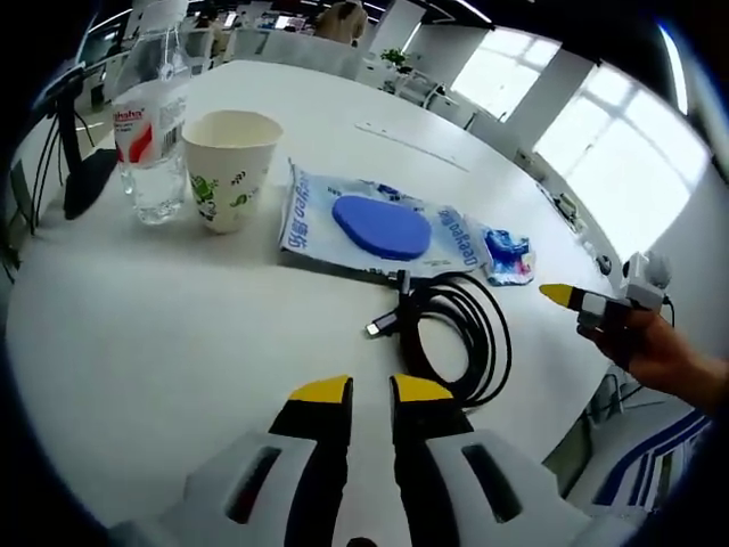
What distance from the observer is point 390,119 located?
519 millimetres

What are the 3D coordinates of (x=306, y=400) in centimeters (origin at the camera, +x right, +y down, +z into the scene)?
(-2.5, 4.9, 8.0)

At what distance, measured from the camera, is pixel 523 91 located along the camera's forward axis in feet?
6.934

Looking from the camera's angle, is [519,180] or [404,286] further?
[519,180]

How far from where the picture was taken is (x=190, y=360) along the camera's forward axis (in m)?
0.105

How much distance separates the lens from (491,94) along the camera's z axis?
260.5 centimetres

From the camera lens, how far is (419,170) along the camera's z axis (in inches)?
14.86

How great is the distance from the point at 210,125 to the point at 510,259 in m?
0.386

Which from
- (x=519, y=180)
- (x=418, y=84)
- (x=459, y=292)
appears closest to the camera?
(x=459, y=292)

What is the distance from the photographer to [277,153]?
0.250 meters

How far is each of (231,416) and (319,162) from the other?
27.5 cm

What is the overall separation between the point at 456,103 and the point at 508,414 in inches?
145.70

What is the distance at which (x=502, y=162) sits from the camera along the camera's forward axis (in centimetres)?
90.6

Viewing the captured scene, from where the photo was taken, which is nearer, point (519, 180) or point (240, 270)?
point (240, 270)

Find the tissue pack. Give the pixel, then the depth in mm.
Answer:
[375,222], 225 mm

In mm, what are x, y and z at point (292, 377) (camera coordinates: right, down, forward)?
(-48, 64, 129)

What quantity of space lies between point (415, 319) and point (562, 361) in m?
0.278

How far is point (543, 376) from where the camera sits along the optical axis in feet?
0.721
